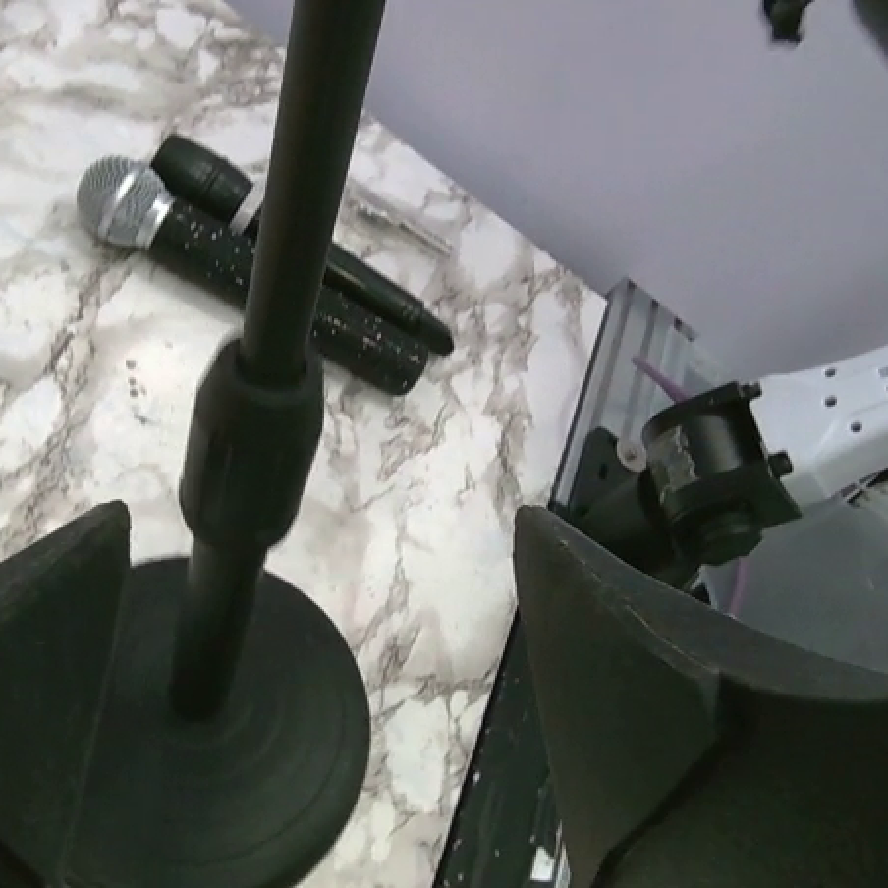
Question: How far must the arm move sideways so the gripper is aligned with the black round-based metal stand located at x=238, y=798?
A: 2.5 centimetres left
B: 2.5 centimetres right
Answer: A

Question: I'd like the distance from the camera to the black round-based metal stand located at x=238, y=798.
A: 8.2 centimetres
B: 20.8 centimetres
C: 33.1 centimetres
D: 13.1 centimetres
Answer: B

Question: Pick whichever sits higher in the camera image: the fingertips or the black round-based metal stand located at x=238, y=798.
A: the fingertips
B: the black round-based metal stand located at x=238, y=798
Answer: A

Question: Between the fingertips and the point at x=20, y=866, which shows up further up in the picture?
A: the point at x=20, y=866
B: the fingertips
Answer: B

